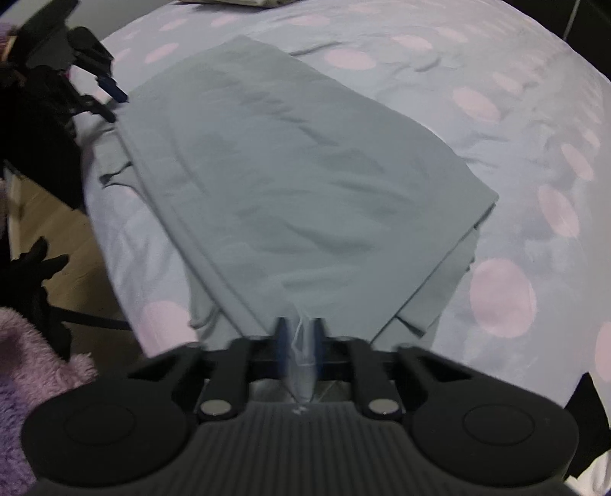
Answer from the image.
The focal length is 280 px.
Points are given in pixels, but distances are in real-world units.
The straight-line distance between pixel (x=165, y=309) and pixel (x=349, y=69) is 35.3 cm.
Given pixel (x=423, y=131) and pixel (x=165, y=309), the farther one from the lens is pixel (x=423, y=131).
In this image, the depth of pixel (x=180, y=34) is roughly 43.1 cm.
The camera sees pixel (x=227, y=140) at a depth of 26.7 cm.
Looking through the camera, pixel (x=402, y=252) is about 20.1 cm away.
